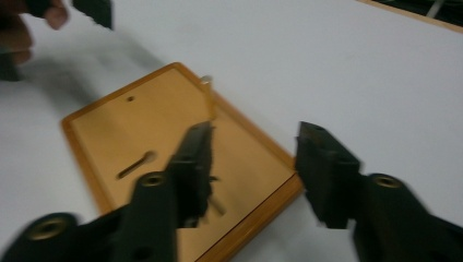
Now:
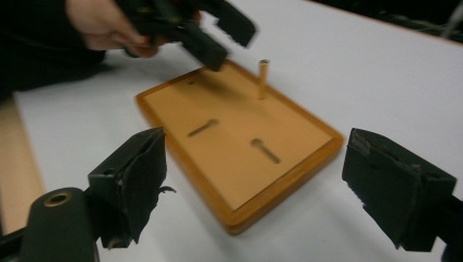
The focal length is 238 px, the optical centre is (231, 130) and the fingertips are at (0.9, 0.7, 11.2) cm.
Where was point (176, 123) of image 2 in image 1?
[105, 159]
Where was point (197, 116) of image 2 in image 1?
[131, 147]
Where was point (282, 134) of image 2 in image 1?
[231, 171]
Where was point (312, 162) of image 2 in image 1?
[264, 213]
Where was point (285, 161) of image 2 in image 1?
[232, 211]
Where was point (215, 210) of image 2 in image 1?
out of view
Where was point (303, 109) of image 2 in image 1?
[260, 133]
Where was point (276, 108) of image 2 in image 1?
[228, 132]
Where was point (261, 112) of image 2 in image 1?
[209, 139]
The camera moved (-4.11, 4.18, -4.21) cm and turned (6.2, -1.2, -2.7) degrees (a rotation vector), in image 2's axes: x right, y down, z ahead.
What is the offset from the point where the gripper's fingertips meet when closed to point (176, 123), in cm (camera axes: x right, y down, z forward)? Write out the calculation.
Same point in image 1: (105, 159)
Lens distortion: small
Corrected for the turn = (105, 159) rotated by (-6.2, 1.2, 2.7) degrees = (107, 179)
Parallax in x = 107 - 176 = -69 px
Pixels from centre = 107 - 231 = -124 px
Depth = (focal length * move right - pixels from centre * move ahead) / parallax = (238 * (-4.11) - (-124) * (-4.21)) / (-69) = (-978.18 - 522.04) / (-69) = -1500.22 / (-69) = 21.7 cm
Right of the camera = (x - centre x) * depth / focal length = (176 - 231) * 21.7 / 238 = -5.0 cm
Down from the camera = (y - centre y) * depth / focal length = (123 - 130) * 21.7 / 238 = -0.6 cm
Offset = (right, down, depth) - fingertips = (-5.0, -0.6, 21.7) - (0.9, 0.7, 11.2) = (-5.9, -1.3, 10.5) cm
Between the fingers? no
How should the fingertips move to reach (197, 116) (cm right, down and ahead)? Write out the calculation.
Same point in image 1: (131, 147)
Lens distortion: small
Corrected for the turn = (131, 147) rotated by (-6.2, 1.2, 2.7) degrees = (134, 168)
Parallax in x = 134 - 197 = -63 px
Pixels from centre = 134 - 231 = -97 px
Depth = (focal length * move right - pixels from centre * move ahead) / parallax = (238 * (-4.11) - (-97) * (-4.21)) / (-63) = (-978.18 - 408.37) / (-63) = -1386.55 / (-63) = 22.0 cm
Right of the camera = (x - centre x) * depth / focal length = (197 - 231) * 22.0 / 238 = -3.1 cm
Down from the camera = (y - centre y) * depth / focal length = (116 - 130) * 22.0 / 238 = -1.3 cm
Offset = (right, down, depth) - fingertips = (-3.1, -1.3, 22.0) - (0.9, 0.7, 11.2) = (-4.0, -2.0, 10.8) cm
Between the fingers? no
